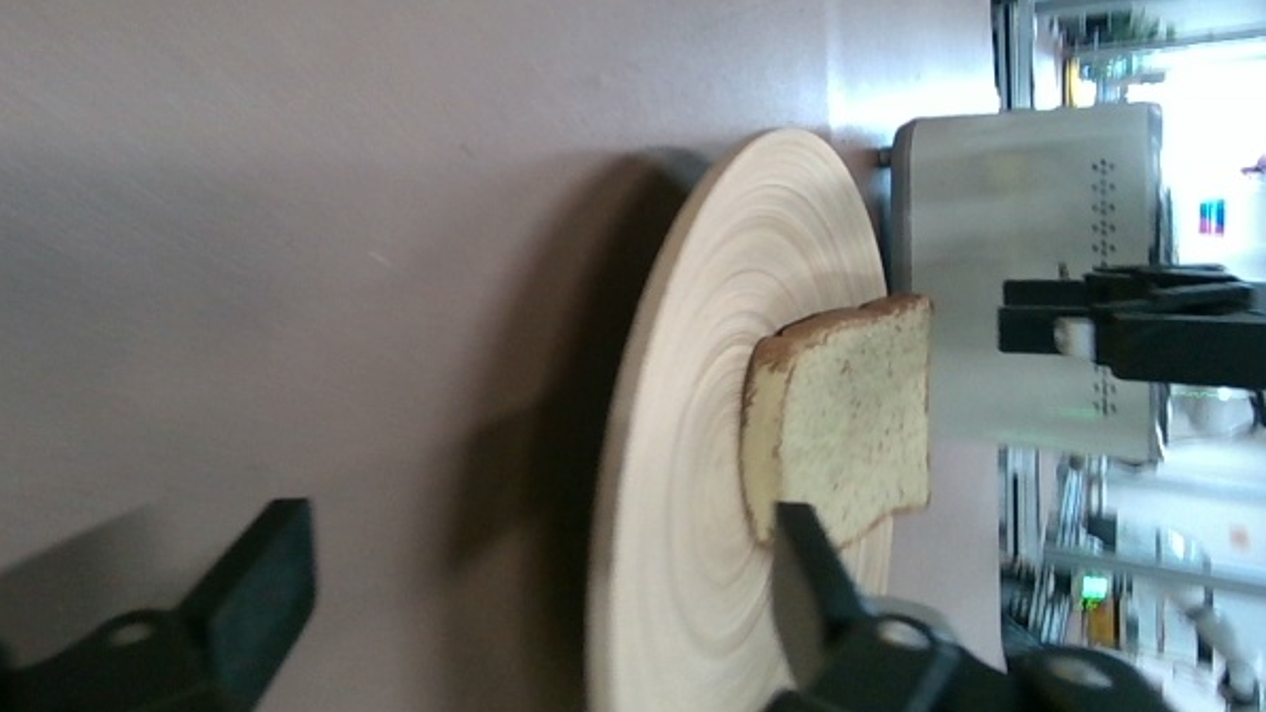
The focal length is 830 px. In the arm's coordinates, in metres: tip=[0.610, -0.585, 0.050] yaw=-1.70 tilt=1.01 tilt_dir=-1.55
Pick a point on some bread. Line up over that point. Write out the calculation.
Bread: at (834, 393)
Where the gripper would land: (364, 517)
Gap right in the picture ≈ 0.209 m
Gap up in the picture ≈ 0.006 m
Picture right, in the arm's axes = (cos(yaw), sin(yaw)) = (cos(-1.70), sin(-1.70)) = (-0.129, -0.992)
Picture up, in the arm's axes = (-sin(yaw), cos(yaw)) = (0.992, -0.129)
Move = gap right × picture right + gap up × picture up = 0.209 × (-0.129, -0.992) + 0.006 × (0.992, -0.129) = (-0.021, -0.208) m
Goal = tip + move = (0.610, -0.585) + (-0.021, -0.208) = (0.589, -0.793) m
Length of the move = √((-0.021)² + (-0.208)²) = 0.209 m
Already lined up (within 0.02 m)? 0.209 ≥ 0.02, so no
